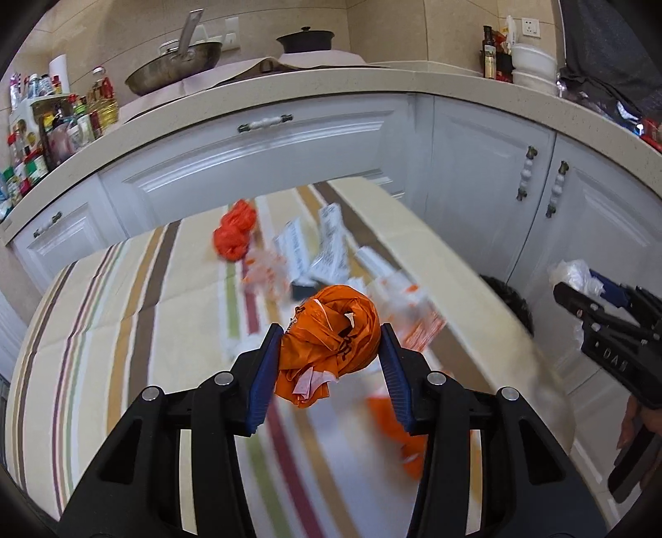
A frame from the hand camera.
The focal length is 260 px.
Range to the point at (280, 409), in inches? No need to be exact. 7 inches
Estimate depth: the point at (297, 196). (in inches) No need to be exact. 17 inches
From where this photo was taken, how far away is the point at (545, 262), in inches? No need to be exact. 16 inches
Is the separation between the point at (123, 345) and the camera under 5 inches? Nope
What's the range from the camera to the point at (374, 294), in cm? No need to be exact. 20 centimetres
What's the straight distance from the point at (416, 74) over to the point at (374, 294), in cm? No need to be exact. 62 centimetres
